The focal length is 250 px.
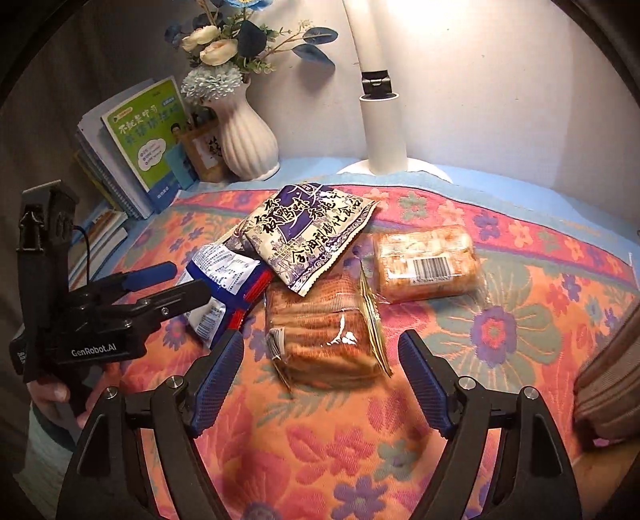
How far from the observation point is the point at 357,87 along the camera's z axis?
27.6 centimetres

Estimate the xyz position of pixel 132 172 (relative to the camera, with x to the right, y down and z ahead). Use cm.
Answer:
(-37.9, -19.3, 36.7)

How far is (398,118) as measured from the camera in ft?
0.75

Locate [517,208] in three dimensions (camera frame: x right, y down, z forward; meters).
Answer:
(0.211, -0.062, 0.189)

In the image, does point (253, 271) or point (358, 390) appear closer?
point (358, 390)

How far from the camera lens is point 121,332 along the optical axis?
0.325 ft

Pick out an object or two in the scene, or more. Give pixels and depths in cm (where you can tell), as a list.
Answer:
- ribbed brown container (612, 380)
- barcode (428, 262): 15.6 cm

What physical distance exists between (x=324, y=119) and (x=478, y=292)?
1.089ft

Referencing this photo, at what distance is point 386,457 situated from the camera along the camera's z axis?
111 millimetres

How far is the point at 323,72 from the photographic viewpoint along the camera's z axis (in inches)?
10.85

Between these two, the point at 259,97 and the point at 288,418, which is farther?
the point at 259,97

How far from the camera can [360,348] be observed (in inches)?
5.50

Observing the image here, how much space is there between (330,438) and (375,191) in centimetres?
21.7

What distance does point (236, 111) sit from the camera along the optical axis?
0.31m

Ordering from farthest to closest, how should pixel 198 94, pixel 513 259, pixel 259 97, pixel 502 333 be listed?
pixel 259 97
pixel 198 94
pixel 513 259
pixel 502 333

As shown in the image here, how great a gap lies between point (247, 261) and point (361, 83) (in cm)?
28.9

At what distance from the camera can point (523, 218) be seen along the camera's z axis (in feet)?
0.59

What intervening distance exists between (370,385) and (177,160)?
22.01 inches
